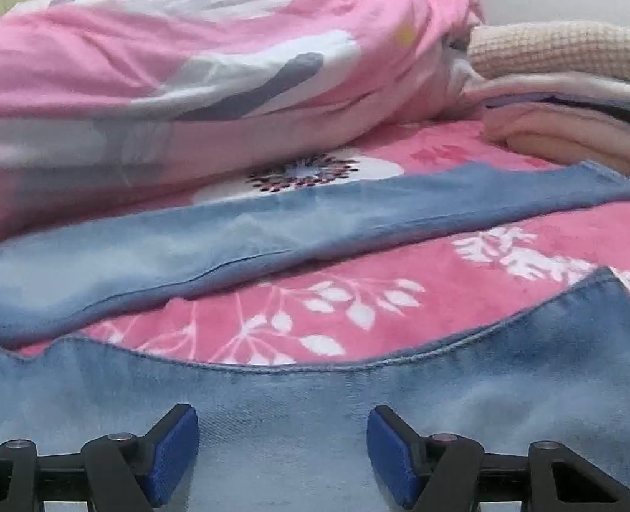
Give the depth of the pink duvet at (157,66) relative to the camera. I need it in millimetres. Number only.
414

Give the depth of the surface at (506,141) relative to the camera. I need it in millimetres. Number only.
703

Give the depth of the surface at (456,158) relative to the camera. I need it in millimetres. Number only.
602

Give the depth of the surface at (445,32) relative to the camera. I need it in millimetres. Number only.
822

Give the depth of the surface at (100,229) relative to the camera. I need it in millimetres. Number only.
381

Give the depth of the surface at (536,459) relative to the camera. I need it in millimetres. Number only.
85

